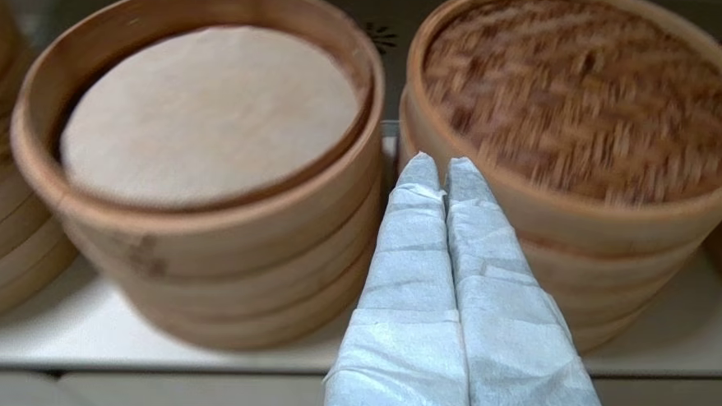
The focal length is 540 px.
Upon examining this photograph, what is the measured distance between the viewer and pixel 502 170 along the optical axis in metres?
0.347

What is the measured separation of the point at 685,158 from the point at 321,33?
290mm

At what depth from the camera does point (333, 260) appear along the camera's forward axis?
1.460ft

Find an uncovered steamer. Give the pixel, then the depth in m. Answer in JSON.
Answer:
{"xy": [196, 223], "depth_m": 0.346}

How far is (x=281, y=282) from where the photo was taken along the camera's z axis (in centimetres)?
41.9

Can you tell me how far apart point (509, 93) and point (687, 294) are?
0.307 meters

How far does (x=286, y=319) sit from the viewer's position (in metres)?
0.466

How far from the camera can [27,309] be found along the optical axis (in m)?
0.529

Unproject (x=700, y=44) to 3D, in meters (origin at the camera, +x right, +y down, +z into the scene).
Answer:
(0.272, -0.127, 0.411)

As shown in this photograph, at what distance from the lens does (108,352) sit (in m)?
0.502

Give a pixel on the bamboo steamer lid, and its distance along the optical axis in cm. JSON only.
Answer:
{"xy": [582, 92], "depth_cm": 38.5}

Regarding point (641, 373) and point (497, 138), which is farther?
point (641, 373)

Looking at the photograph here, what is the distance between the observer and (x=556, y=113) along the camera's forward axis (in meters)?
0.374

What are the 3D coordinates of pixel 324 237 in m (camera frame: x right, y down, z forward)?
(-0.027, 0.027, 0.413)

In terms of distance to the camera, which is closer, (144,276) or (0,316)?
(144,276)

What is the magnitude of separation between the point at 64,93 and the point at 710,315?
1.993ft

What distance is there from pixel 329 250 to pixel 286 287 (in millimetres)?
44

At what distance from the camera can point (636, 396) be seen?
511mm

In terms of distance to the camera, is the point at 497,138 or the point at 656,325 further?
the point at 656,325
